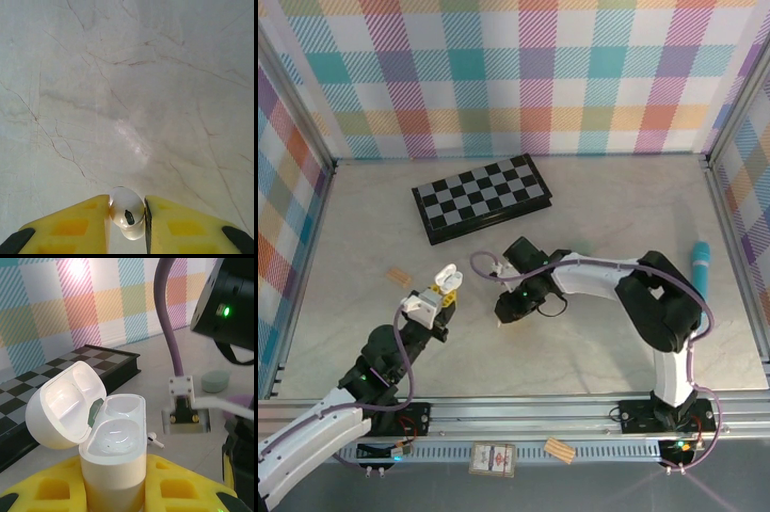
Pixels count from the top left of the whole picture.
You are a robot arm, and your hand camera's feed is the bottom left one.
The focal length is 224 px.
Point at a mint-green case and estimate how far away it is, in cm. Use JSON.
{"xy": [214, 381], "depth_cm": 40.6}
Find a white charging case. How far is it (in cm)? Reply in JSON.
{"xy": [110, 466], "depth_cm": 5.9}
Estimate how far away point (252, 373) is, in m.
0.464
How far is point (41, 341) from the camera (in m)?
0.602
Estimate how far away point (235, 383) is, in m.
0.438
